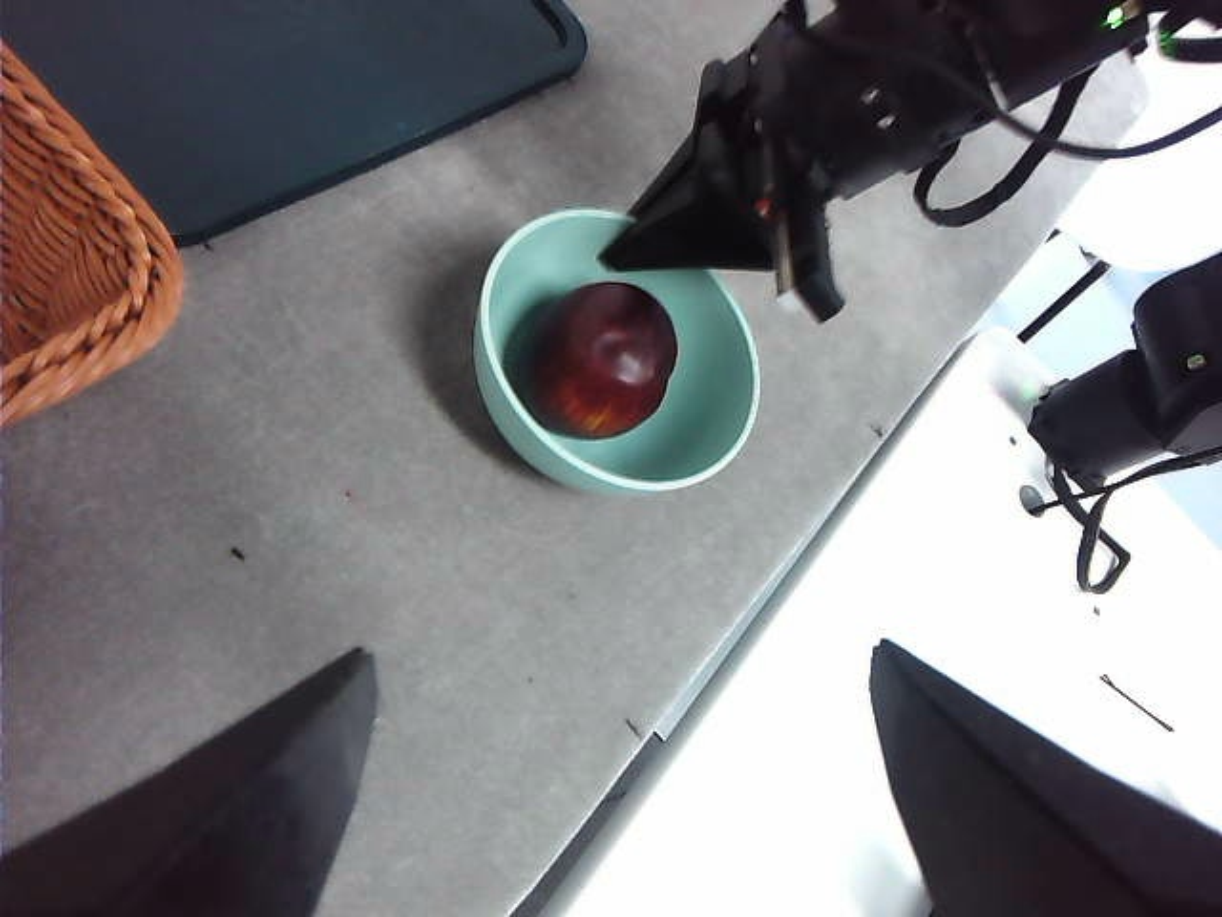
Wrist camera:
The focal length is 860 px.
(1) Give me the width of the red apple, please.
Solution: ~5.6 centimetres
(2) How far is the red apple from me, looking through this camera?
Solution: ~33.0 centimetres
